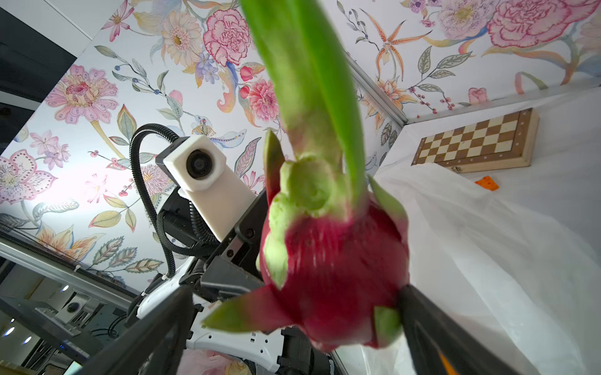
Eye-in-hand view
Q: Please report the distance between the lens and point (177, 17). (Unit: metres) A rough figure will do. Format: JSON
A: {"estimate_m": 0.64}
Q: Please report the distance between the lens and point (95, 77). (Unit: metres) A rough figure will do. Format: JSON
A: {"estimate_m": 0.59}
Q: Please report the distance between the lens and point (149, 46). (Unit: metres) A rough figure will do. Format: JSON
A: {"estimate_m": 0.62}
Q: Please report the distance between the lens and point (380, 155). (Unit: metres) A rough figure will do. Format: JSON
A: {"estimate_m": 0.87}
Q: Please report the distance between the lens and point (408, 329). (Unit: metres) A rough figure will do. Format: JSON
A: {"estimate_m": 0.09}
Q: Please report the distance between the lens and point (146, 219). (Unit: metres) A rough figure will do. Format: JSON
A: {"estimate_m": 0.66}
